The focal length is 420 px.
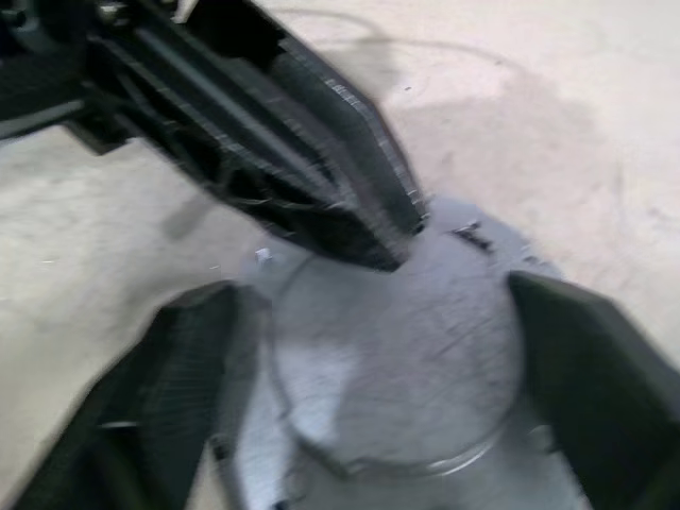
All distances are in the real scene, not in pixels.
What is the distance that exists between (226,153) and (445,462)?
0.235 ft

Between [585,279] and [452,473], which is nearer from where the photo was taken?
[452,473]

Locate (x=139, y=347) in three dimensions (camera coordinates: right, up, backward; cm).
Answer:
(-3.3, -1.6, -7.0)

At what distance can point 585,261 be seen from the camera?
123 mm

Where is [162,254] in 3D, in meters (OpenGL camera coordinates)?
(-0.050, 0.000, -0.120)

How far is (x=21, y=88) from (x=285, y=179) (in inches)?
2.12

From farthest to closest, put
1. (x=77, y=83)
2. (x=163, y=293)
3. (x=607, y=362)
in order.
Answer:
(x=163, y=293) → (x=77, y=83) → (x=607, y=362)

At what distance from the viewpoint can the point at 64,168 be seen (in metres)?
0.139

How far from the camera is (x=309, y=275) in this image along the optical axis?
0.103m

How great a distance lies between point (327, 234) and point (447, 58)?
124mm

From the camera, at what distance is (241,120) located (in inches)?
2.94

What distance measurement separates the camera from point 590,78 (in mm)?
165

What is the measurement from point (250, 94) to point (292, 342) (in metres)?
0.052

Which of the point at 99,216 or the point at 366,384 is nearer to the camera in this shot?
the point at 366,384

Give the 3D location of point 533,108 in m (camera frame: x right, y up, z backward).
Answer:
(0.075, 0.055, -0.157)

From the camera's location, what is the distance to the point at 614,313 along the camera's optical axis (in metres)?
0.072

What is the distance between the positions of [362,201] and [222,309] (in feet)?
0.125

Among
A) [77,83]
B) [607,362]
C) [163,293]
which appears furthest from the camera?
[163,293]

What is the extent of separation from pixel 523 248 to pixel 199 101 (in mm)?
84

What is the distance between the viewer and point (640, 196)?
134mm

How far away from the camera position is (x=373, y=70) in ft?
0.555

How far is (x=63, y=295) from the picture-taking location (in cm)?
11.3
